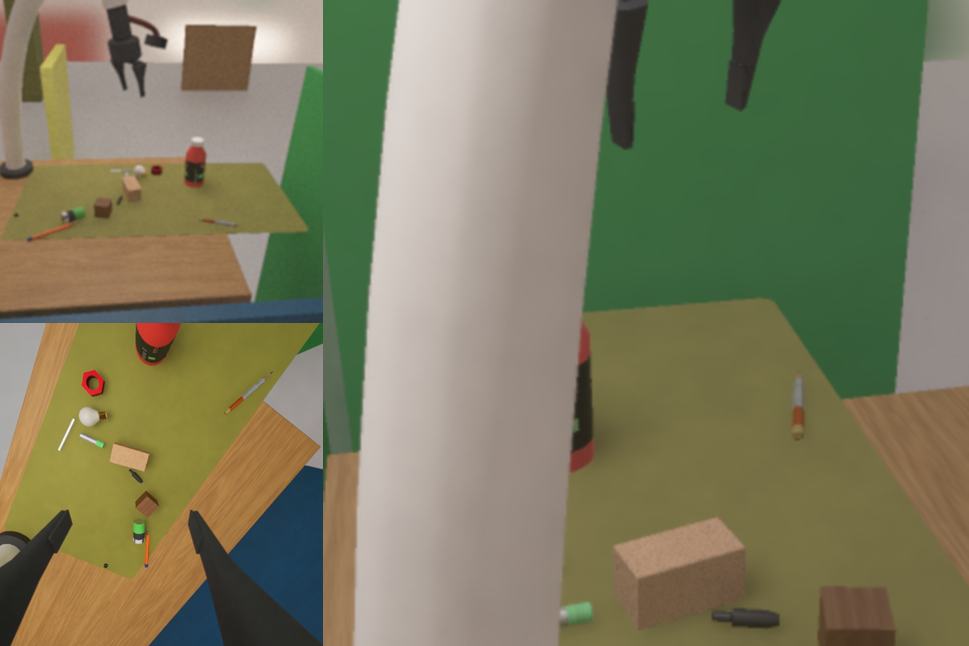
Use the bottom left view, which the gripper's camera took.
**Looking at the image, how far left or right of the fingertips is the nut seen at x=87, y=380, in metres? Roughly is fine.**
0.09 metres left

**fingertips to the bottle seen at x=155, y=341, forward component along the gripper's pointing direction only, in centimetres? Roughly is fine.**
20 centimetres

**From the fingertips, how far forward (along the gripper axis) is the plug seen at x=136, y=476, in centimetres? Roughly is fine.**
25 centimetres

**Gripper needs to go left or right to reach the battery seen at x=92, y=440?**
Left

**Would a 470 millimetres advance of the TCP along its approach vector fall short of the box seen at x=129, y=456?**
No

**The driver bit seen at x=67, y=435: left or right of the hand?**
Left

